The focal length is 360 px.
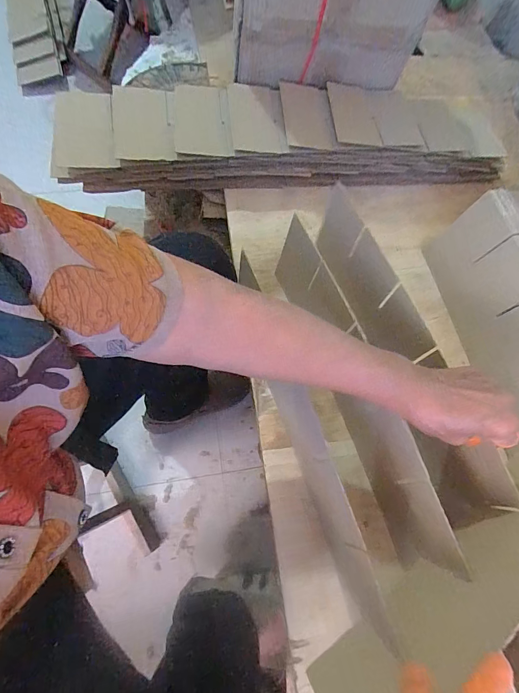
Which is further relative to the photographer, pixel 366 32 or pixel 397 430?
pixel 366 32

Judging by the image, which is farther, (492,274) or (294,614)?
(492,274)

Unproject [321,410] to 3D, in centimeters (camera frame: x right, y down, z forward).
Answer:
(8.3, 8.5, 48.5)

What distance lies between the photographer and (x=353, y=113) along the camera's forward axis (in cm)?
63.1

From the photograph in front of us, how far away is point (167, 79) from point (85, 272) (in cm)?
62.6

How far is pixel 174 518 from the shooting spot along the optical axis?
0.72 metres

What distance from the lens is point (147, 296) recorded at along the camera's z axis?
232mm

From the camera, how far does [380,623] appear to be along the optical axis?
0.33 m

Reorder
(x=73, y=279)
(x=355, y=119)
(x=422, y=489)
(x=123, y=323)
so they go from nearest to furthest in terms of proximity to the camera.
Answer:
(x=73, y=279) → (x=123, y=323) → (x=422, y=489) → (x=355, y=119)

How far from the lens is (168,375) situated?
67.1cm

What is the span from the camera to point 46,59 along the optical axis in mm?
945

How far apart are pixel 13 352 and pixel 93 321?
44mm

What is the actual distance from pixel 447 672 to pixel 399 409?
0.18 meters

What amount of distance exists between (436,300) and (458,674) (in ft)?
1.50

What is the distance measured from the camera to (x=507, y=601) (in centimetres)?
26.6

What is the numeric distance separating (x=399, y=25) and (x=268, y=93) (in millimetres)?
209

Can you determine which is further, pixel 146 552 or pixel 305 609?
pixel 146 552

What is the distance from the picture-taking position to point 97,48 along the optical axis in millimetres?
1004

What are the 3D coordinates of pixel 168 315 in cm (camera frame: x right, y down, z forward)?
(-6.3, -2.2, 25.0)

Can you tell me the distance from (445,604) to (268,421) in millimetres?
249

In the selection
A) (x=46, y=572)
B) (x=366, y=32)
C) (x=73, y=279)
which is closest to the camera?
(x=73, y=279)

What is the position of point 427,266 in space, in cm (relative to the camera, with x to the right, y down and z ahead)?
(27.7, -13.2, 59.3)

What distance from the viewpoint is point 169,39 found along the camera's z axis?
749 millimetres
